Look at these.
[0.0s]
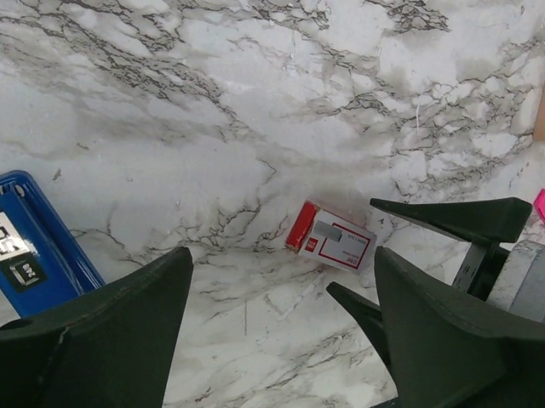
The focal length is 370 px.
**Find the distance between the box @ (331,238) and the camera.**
roughly 275 mm

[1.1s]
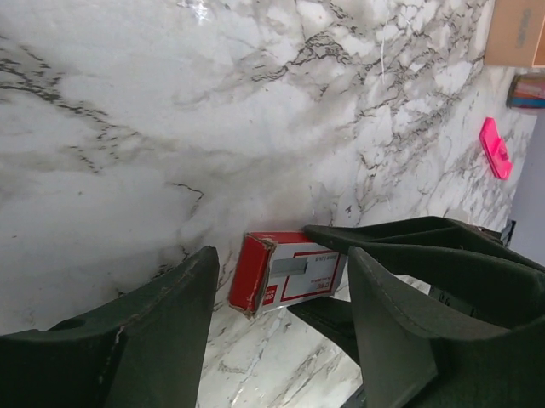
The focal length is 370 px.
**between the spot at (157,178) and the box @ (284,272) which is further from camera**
the box @ (284,272)

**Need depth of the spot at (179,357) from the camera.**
roughly 100 mm

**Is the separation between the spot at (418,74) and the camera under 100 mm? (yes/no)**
no

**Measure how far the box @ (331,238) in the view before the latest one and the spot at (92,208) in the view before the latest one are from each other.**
roughly 159 mm

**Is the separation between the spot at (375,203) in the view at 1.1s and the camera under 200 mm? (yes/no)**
no

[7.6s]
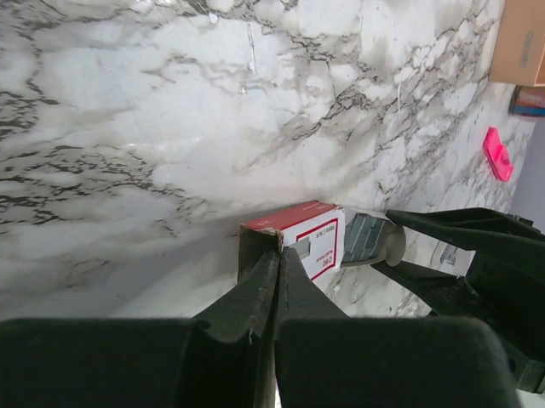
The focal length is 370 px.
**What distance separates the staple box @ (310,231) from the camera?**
roughly 164 mm

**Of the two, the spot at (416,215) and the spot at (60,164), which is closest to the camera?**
the spot at (60,164)

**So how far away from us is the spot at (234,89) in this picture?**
roughly 140 mm

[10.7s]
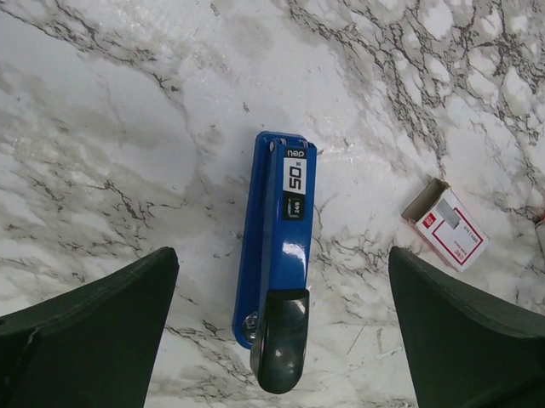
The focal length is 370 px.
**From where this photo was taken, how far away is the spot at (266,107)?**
roughly 223 mm

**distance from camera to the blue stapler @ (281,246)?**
roughly 203 mm

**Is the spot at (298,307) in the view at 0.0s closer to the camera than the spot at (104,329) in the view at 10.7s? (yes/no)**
no

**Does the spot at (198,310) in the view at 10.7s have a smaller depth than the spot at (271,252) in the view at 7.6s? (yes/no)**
no

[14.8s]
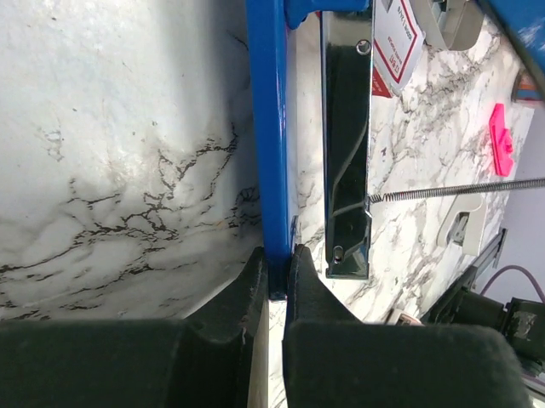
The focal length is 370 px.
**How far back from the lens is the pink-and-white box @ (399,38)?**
roughly 162 mm

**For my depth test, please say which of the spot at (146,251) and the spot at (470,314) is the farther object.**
the spot at (470,314)

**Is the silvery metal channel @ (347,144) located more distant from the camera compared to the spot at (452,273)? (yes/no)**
no

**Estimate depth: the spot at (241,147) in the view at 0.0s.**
roughly 240 mm

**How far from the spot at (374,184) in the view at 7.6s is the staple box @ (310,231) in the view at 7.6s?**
roughly 102 mm

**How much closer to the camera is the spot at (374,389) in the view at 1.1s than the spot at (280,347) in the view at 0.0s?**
203 mm

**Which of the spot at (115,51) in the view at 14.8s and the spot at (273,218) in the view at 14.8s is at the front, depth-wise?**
the spot at (115,51) in the view at 14.8s

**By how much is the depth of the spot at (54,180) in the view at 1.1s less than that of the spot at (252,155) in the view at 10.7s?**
119 mm

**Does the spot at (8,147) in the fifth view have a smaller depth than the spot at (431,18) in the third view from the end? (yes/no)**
yes

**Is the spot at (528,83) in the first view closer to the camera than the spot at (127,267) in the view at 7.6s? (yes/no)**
no

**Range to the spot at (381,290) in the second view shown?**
roughly 95 mm

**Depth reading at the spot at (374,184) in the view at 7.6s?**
roughly 248 mm

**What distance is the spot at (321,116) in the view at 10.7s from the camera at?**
roughly 233 mm

